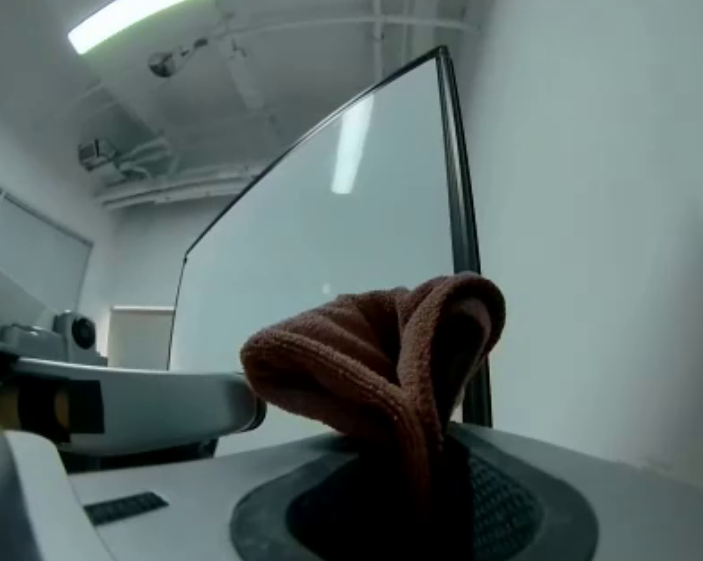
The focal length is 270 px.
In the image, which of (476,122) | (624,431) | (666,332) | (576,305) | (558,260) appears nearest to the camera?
(666,332)

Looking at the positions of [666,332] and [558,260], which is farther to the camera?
[558,260]

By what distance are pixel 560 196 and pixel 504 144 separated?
45.5 centimetres

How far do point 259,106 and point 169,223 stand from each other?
1.555 m

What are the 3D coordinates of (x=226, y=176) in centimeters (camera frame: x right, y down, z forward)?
(-112.0, -90.7, 232.9)

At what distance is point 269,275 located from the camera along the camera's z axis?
46.4cm

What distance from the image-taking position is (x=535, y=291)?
655 mm

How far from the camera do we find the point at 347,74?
2053 mm

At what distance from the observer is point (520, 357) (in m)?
0.693

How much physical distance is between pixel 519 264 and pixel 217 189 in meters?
2.614

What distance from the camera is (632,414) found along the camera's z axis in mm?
275

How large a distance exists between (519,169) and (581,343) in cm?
61.7

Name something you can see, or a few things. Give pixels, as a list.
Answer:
- cloth (390,375)

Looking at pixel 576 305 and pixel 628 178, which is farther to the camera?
pixel 576 305

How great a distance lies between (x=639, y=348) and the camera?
0.283 meters

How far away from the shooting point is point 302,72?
206.9 centimetres

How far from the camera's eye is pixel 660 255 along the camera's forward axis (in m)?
0.247

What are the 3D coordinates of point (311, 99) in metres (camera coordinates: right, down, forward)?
(-0.436, -1.674, 2.334)
